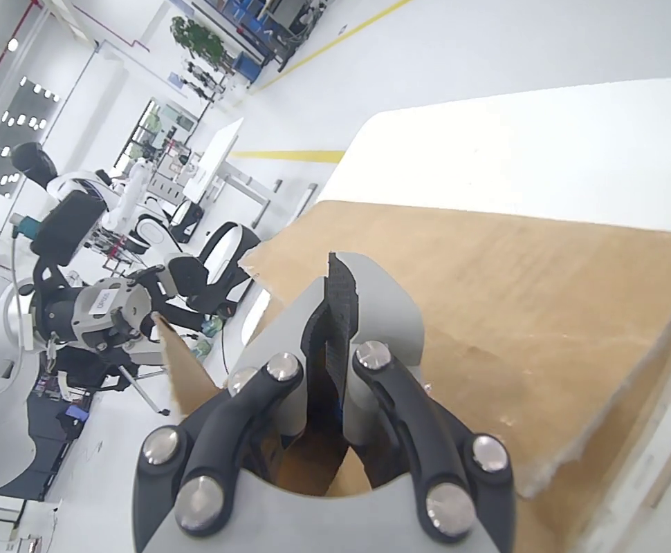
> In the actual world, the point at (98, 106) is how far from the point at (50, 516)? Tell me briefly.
6.69 meters or so.
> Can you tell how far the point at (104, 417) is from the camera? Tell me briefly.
Somewhere near 3.81 meters.
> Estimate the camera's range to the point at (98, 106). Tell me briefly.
Roughly 5.99 meters.
